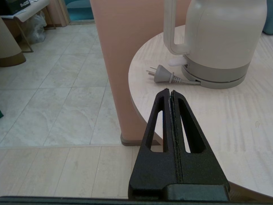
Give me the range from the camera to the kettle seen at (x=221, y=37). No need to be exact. The camera is 0.31 metres from the kettle seen at (x=221, y=37).
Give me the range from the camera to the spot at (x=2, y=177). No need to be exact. The camera is 1.15 metres from the spot at (x=2, y=177).
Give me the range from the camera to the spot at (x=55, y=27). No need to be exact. The camera is 2.73 metres from the spot at (x=55, y=27).
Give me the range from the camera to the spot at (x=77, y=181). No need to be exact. The camera is 1.08 metres from the spot at (x=77, y=181).
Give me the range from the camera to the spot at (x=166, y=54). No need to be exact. The camera is 0.48 metres from the spot at (x=166, y=54).
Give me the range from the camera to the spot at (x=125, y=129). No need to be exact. The camera is 1.14 metres from the spot at (x=125, y=129).
